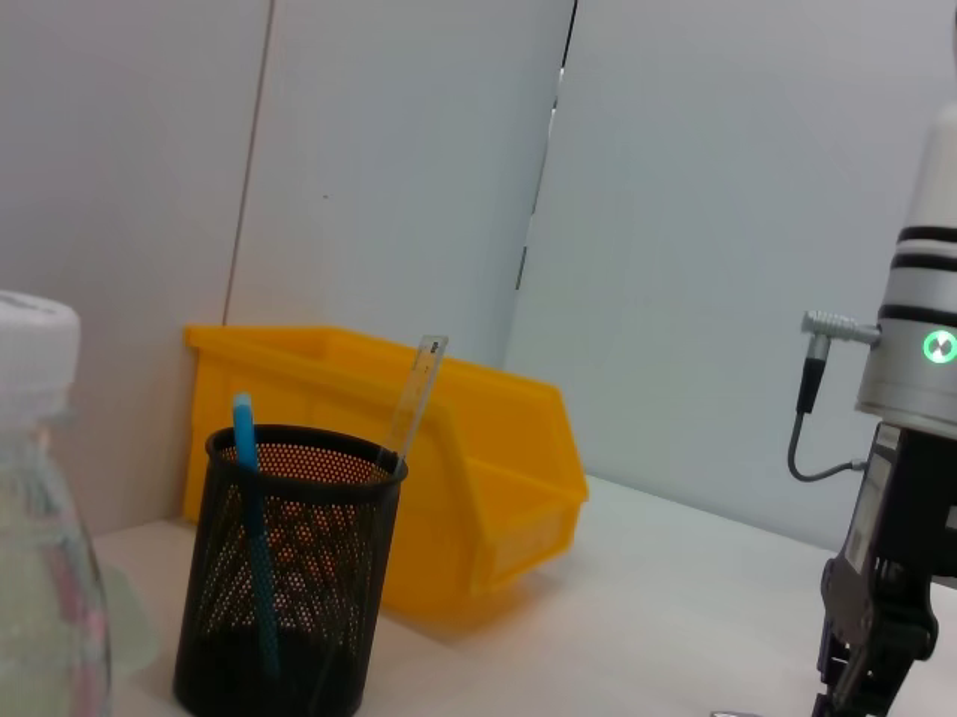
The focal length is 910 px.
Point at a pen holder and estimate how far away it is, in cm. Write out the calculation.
Location: (286, 571)
Endpoints: (191, 563), (381, 590)
Span in the image = sqrt((381 - 191)^2 + (590 - 563)^2) = 192 px
Physical span ≈ 7.5 cm
Distance = focal length * physical span / span in the image = 910 * 7.5 / 192 = 35.5 cm
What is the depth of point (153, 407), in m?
0.522
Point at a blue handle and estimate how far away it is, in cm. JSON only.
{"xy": [244, 429], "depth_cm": 34.8}
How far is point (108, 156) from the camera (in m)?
0.457
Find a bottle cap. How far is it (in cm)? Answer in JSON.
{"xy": [33, 347], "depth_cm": 14.5}
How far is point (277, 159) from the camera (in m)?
0.565
